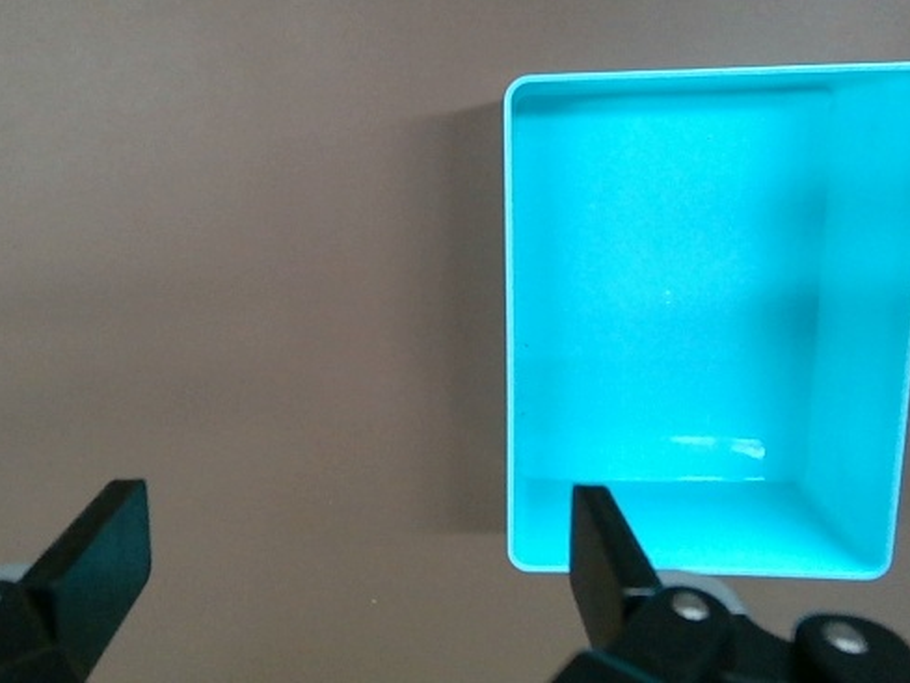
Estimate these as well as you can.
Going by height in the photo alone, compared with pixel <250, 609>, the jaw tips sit higher.
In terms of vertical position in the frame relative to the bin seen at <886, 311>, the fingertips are further down.
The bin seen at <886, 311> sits 16.0 in from the gripper's fingertips.
